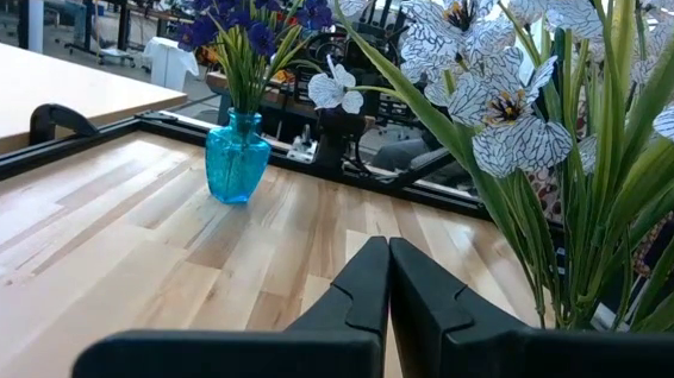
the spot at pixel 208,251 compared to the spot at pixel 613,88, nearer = The spot at pixel 613,88.
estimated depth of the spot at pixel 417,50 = 13 centimeters.
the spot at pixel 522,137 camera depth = 11 centimeters.
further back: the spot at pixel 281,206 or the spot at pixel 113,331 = The spot at pixel 281,206.
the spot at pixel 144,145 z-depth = 68 centimeters.
